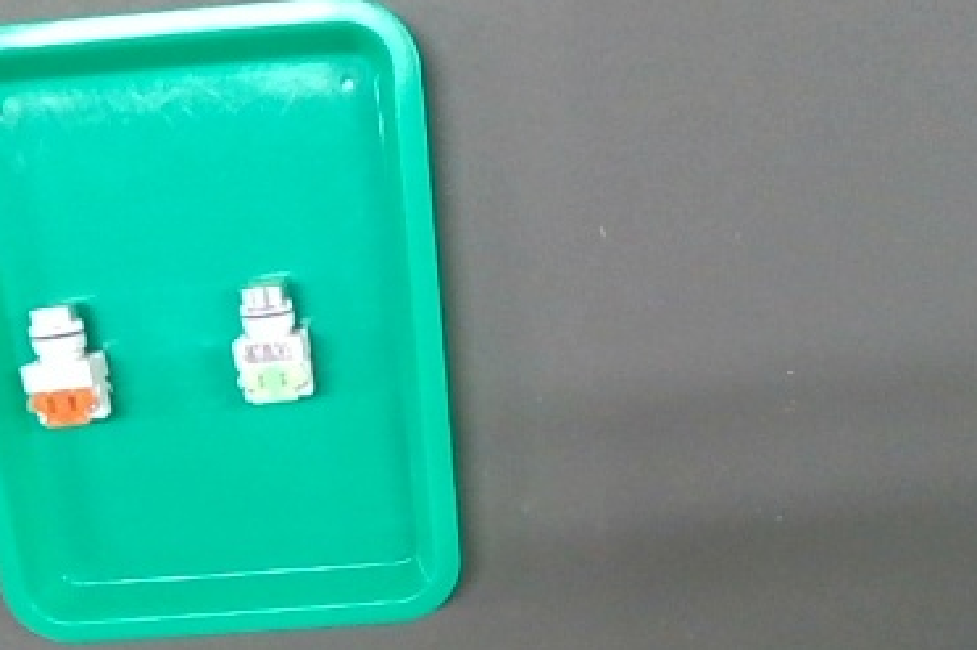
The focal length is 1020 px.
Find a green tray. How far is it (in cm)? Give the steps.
Pixel: (125, 167)
Endpoints: (151, 13), (203, 629)
Size in pixels = √((203 - 151)² + (629 - 13)²) = 618 px
Real size ≈ 32.9 cm
Distance = focal length · real size / size in pixels = 1020 · 32.9 / 618 = 54.3 cm
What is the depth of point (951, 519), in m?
0.59
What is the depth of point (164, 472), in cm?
59.0
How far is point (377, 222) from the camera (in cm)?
54.6
